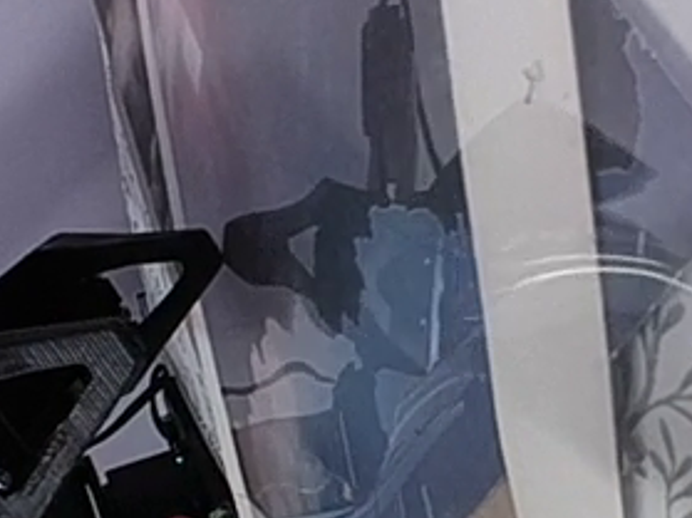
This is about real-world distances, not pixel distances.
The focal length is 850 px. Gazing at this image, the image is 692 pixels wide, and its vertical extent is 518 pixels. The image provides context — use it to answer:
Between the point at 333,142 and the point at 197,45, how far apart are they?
0.115m

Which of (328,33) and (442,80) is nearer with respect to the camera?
(442,80)

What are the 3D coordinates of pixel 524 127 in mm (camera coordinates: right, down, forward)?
(22, -17, 105)

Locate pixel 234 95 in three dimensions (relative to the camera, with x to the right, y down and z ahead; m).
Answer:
(-0.032, -0.046, 0.234)

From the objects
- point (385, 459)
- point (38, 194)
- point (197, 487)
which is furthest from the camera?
point (38, 194)

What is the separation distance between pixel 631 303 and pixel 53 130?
61.0 cm

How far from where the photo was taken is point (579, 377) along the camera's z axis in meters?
0.106

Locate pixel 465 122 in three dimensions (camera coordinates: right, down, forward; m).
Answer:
(0.017, -0.019, 0.119)

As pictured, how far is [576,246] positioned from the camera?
10.1cm

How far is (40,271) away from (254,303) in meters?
0.095

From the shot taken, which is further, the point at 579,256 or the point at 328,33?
the point at 328,33

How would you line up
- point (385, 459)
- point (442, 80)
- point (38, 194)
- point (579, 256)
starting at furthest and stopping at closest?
point (38, 194) > point (385, 459) > point (442, 80) > point (579, 256)

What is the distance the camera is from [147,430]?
586mm

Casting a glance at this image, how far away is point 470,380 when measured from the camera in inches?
5.38

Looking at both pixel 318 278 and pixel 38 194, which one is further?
pixel 38 194

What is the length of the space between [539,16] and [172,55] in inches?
9.22

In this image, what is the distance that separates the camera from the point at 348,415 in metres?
0.204

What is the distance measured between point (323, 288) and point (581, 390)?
10.0cm

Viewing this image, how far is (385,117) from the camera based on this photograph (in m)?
0.143

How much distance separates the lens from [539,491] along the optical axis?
12.4 centimetres

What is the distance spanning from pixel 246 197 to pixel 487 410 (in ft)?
0.434

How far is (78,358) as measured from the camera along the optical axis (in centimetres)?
23.9

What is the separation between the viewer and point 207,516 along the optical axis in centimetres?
50.8
